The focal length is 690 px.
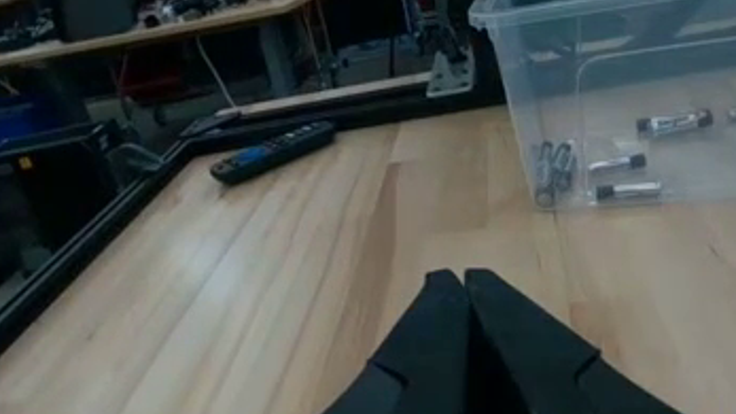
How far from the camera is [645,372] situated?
1.064 ft

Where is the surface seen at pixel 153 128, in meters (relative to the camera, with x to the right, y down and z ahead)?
(-1.201, -0.443, 3.881)

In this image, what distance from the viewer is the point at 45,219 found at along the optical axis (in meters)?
2.516

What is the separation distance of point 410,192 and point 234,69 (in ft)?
9.391

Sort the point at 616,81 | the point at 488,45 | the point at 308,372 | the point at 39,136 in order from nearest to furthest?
the point at 308,372 → the point at 616,81 → the point at 488,45 → the point at 39,136

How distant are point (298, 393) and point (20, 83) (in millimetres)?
3535

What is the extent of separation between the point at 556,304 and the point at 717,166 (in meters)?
0.153

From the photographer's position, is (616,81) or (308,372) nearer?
(308,372)

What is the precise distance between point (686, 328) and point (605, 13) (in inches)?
7.30

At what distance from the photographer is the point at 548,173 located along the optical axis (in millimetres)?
469

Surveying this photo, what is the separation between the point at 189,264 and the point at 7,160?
2205mm

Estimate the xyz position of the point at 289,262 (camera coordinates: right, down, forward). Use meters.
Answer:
(-0.058, 0.040, 0.512)

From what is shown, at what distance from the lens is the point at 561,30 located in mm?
410

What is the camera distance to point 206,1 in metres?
2.752

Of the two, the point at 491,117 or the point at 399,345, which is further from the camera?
the point at 491,117

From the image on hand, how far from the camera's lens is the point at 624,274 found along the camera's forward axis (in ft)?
1.307

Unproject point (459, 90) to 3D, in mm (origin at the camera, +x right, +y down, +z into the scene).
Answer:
(98, -126, 734)

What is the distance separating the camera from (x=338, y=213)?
22.45 inches

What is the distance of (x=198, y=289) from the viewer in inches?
20.01

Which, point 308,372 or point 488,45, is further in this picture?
point 488,45

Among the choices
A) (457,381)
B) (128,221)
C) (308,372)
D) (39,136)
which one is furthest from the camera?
(39,136)

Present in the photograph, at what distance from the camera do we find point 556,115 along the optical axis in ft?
1.454

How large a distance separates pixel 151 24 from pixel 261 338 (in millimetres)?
2618
